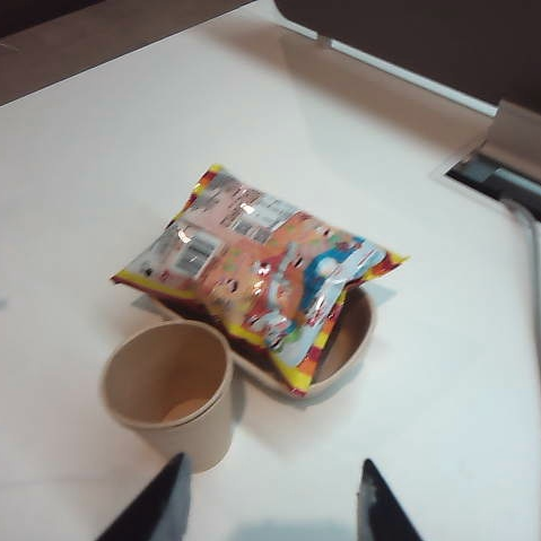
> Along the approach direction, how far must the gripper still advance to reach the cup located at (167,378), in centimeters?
approx. 20.7 cm
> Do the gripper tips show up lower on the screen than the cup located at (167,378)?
yes
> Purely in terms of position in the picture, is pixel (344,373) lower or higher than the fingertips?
higher
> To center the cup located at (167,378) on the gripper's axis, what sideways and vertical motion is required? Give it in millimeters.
left by 104 mm, down by 176 mm
